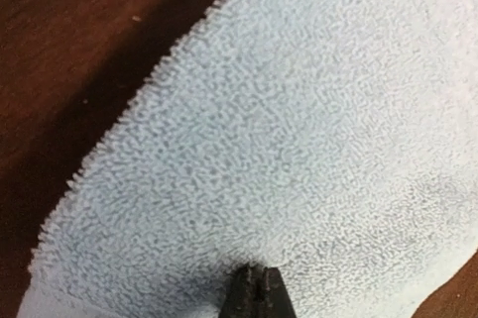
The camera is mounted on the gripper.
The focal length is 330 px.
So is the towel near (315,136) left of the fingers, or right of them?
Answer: right
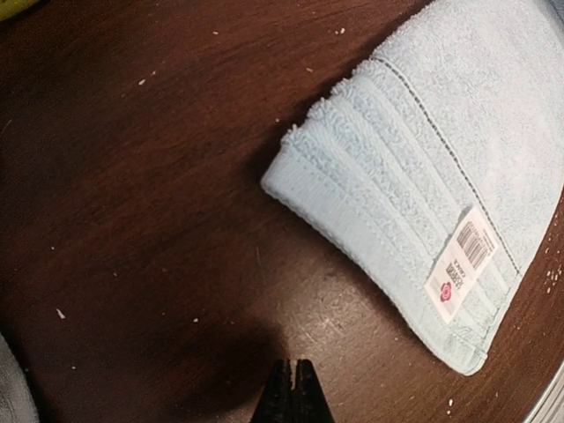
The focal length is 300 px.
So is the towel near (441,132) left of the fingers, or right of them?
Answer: right
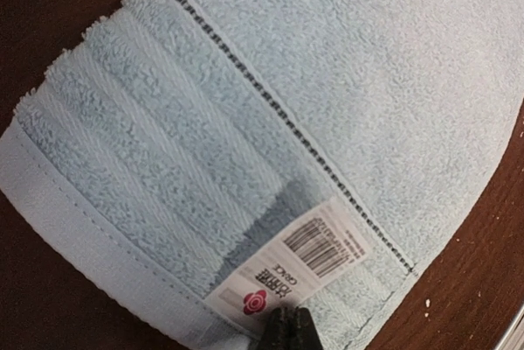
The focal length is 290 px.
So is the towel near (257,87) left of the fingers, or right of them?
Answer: left
